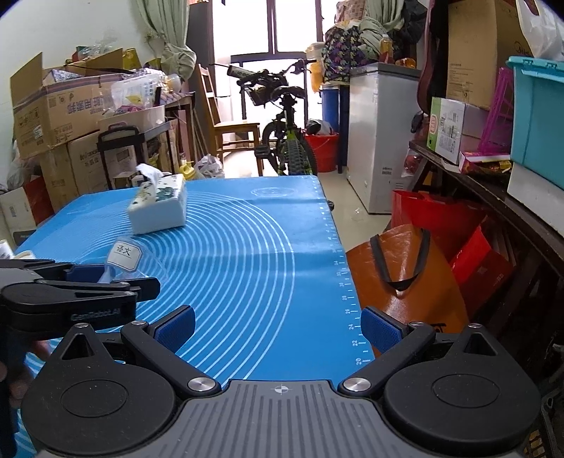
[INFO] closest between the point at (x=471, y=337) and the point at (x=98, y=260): The point at (x=471, y=337).
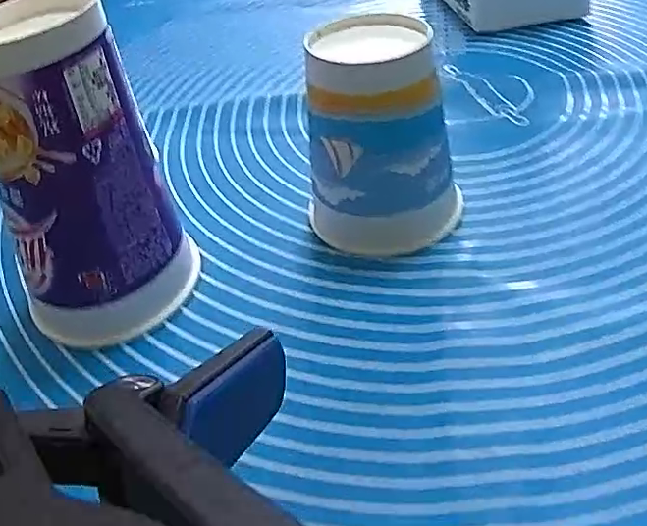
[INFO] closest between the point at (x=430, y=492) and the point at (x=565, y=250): The point at (x=430, y=492).
